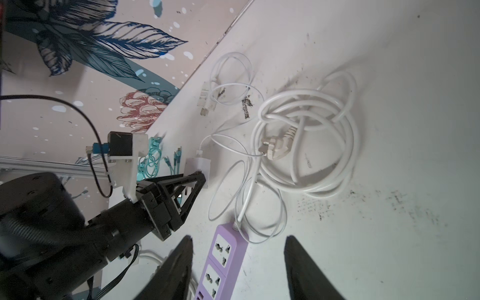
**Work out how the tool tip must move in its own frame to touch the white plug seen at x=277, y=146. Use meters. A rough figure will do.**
0.06 to the right, then 0.02 down, then 0.16 forward

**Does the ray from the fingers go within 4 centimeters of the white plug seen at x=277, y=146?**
no

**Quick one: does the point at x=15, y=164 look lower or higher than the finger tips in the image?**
higher

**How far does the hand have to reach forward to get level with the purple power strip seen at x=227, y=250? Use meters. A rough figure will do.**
0.11

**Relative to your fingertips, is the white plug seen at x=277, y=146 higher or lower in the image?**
higher

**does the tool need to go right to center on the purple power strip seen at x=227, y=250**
no

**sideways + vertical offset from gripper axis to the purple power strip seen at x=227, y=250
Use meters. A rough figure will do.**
0.02 to the left, then 0.17 down

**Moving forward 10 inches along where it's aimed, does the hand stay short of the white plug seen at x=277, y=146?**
no

